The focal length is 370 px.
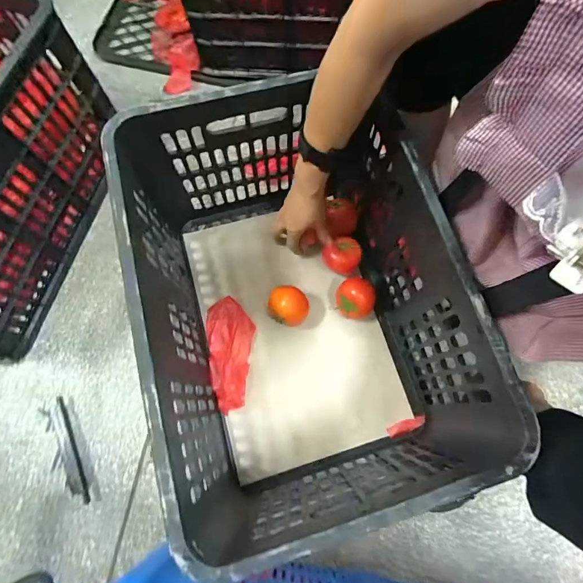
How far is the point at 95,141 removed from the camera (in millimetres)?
655

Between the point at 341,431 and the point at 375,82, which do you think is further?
the point at 341,431

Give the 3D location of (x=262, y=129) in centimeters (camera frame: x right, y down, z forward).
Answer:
(-4.0, -22.8, 51.9)

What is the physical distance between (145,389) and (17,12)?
1.934ft

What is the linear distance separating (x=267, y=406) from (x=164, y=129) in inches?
16.83

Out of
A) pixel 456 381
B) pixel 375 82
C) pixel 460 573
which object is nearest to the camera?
pixel 375 82

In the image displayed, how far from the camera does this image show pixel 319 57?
72.2 cm

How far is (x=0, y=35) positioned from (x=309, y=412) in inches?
30.47

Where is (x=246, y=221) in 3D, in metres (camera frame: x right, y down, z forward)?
(-0.081, -0.127, 0.668)

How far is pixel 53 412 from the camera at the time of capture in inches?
23.58

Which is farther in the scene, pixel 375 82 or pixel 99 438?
pixel 99 438

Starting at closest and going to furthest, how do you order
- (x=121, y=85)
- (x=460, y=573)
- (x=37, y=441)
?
(x=460, y=573) < (x=37, y=441) < (x=121, y=85)

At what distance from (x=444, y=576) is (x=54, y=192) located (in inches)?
32.78

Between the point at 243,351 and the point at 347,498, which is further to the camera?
the point at 243,351

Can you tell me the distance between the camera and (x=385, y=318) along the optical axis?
624mm

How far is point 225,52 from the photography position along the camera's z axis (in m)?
0.72

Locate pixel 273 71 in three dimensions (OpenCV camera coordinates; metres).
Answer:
(-0.035, -0.449, 0.751)

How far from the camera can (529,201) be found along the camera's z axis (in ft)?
0.83

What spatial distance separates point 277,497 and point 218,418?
0.449 ft

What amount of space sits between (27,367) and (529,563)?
2.715 feet

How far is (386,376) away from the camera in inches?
24.20

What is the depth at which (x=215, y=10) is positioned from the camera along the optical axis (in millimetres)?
641

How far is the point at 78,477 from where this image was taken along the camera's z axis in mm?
575
